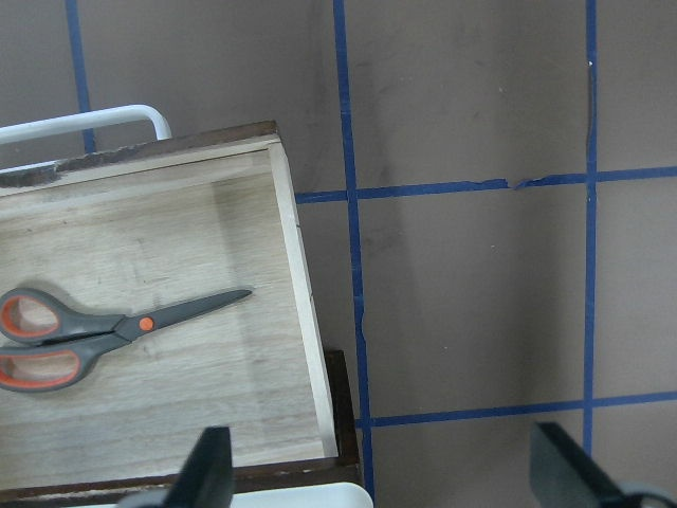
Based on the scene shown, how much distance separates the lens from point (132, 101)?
46.0cm

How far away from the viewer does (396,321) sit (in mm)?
502

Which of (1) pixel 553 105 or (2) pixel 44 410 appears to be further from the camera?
(1) pixel 553 105

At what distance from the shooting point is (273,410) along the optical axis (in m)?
0.379

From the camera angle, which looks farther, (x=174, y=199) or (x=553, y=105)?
(x=553, y=105)

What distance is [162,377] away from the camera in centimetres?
37.4

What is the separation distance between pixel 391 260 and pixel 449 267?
0.059m

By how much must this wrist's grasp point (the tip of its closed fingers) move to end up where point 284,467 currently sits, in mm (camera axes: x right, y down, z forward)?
(-48, 74, 144)

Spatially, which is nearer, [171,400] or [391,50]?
[171,400]

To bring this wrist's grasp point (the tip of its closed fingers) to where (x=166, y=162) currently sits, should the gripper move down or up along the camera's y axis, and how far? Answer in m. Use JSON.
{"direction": "up", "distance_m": 0.119}

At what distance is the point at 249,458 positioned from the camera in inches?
14.93

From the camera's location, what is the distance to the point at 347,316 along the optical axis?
500 millimetres

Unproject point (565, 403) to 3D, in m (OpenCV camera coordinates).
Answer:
(0.237, 0.164, 0.524)

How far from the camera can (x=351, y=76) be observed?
1.524 ft

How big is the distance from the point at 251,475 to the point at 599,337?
1.291 feet

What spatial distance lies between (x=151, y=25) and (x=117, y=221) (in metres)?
0.202

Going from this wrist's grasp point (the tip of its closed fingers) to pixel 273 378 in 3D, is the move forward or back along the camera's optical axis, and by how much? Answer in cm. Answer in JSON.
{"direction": "forward", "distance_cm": 21.8}

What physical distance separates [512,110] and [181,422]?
0.407 m

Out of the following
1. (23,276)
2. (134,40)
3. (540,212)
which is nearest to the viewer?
(23,276)

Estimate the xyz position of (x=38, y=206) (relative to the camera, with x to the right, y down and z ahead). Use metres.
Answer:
(-0.212, -0.031, 0.338)

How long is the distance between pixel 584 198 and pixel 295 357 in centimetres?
33.0

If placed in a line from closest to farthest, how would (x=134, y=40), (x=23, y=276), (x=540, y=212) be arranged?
(x=23, y=276)
(x=134, y=40)
(x=540, y=212)

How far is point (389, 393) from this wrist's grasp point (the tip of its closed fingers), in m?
0.367

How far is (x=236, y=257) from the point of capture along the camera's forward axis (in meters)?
0.374

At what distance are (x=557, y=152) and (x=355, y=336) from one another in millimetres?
272

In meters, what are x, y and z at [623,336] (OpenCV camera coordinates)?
(0.295, 0.090, 0.515)

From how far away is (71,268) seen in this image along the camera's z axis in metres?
0.370
